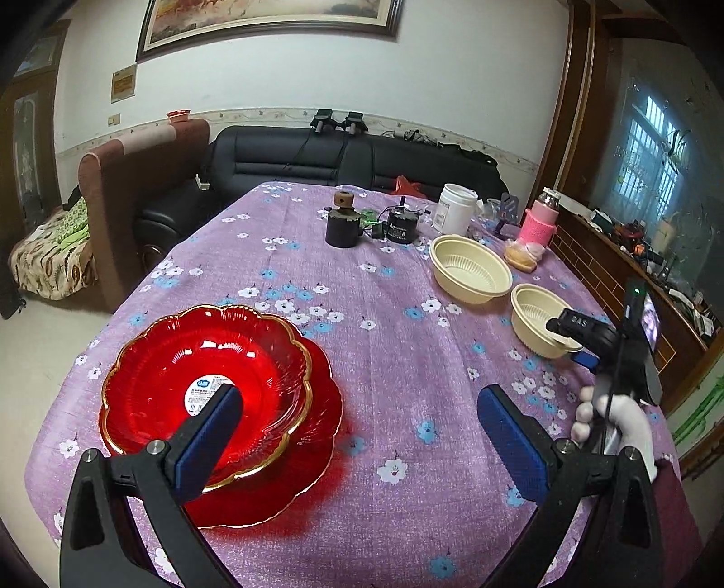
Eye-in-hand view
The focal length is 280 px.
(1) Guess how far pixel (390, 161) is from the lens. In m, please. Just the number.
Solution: 1.40
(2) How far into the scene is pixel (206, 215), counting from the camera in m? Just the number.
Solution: 1.22
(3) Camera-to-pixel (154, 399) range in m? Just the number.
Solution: 0.16
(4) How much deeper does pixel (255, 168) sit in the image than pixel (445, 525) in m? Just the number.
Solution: 1.20
